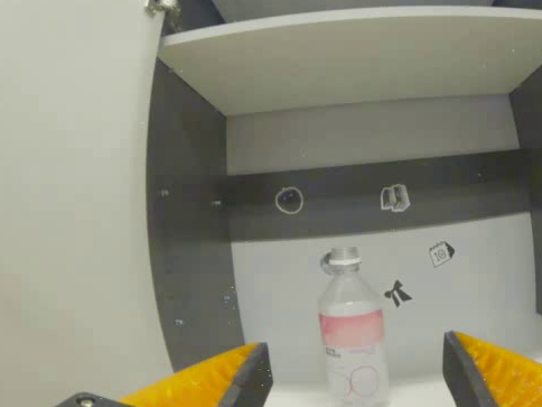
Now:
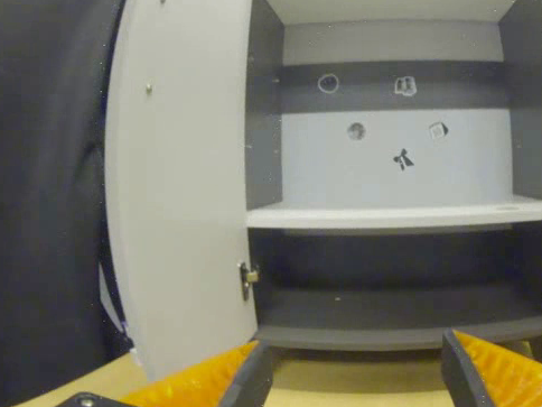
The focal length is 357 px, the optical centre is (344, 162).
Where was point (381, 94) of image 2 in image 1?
[362, 211]
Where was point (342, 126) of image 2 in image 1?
[312, 257]
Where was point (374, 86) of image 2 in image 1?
[353, 201]
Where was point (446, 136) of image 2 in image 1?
[452, 259]
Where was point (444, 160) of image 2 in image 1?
[450, 292]
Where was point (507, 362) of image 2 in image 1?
on the gripper
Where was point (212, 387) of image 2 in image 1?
on the gripper
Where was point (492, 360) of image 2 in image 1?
on the gripper
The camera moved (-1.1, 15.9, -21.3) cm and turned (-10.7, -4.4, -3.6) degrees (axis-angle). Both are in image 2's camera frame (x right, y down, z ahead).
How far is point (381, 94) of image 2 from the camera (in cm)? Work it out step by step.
In image 1: (362, 211)
Lens distortion: too large to triangulate
Depth by eye ≈ 79.9 cm
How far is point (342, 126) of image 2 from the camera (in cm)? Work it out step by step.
In image 1: (312, 257)
Lens distortion: too large to triangulate
Depth by eye ≈ 80.7 cm
